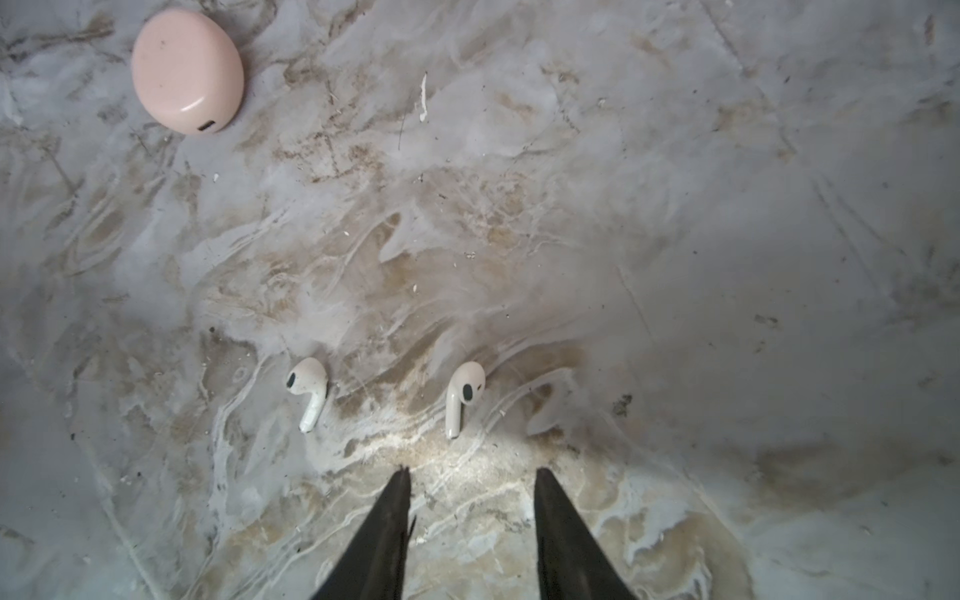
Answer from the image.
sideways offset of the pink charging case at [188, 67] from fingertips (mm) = left 122
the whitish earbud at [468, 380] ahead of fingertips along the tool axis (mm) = 47
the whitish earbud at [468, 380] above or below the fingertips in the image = above
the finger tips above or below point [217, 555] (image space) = above
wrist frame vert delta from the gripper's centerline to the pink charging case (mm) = up 105
